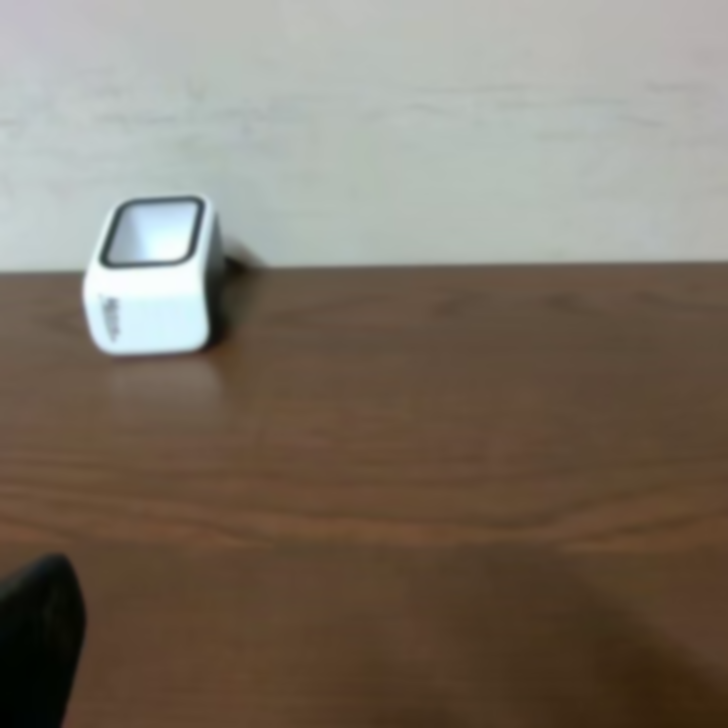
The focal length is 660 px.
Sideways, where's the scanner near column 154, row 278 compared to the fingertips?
Left: 17.4 centimetres
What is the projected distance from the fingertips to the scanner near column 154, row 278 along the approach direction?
Approximately 37.5 centimetres
